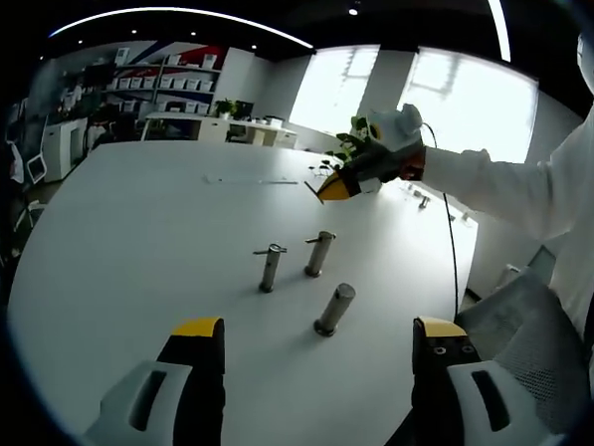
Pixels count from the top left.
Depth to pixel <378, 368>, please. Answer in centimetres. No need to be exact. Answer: ~17 cm
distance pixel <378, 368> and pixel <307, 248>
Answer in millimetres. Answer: ~222 mm
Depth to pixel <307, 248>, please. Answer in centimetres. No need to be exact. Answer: ~35 cm
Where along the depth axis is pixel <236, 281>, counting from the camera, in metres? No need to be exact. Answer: ~0.25 m
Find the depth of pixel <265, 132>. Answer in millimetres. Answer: ~3331 mm
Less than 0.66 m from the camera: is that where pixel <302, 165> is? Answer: no
